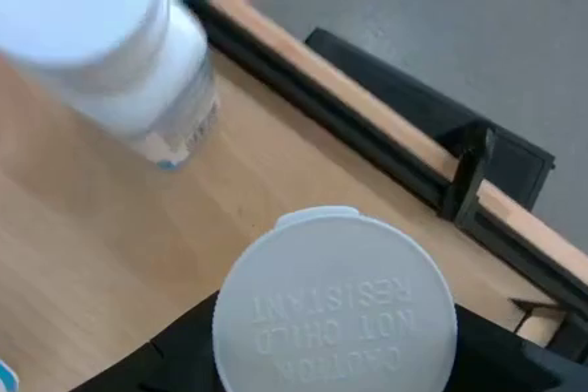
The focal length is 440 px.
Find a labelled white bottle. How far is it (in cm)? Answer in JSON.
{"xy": [113, 52], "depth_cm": 9.6}
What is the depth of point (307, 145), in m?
0.181
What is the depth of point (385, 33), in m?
1.125
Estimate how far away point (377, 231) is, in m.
0.081
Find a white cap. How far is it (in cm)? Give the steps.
Position in the image: (335, 323)
Edges: (226, 279), (442, 387)
Size in pixels = sqrt((442 - 226)^2 + (387 - 279)^2) = 241 px
True size: about 4.6 cm
Depth = focal length * true size / size in pixels = 440 * 4.6 / 241 = 8.4 cm
